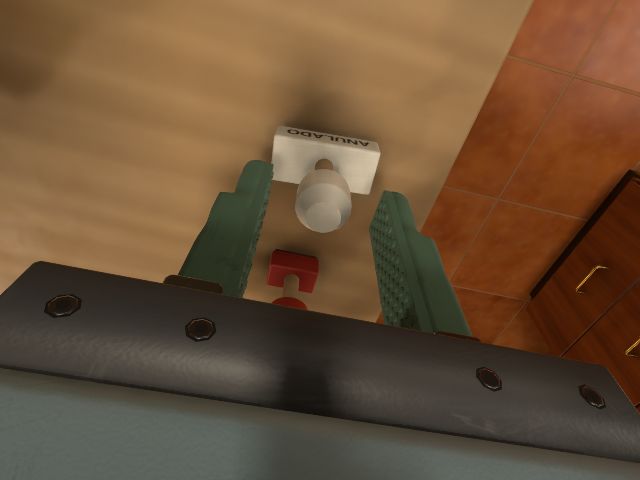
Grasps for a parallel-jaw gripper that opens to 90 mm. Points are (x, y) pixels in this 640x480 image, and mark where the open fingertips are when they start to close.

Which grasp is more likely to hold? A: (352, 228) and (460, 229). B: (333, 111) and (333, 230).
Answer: B

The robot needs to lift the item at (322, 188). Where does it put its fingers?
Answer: [[275, 174], [372, 179]]

